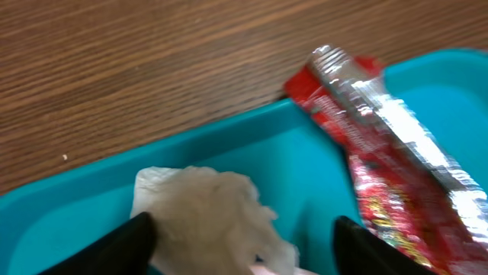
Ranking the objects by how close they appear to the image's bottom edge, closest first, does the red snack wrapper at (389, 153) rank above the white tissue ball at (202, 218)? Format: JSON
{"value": "no"}
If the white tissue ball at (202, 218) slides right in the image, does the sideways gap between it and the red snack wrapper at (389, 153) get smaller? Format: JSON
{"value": "yes"}
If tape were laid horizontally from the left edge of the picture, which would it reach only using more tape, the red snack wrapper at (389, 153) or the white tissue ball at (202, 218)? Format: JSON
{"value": "the red snack wrapper"}
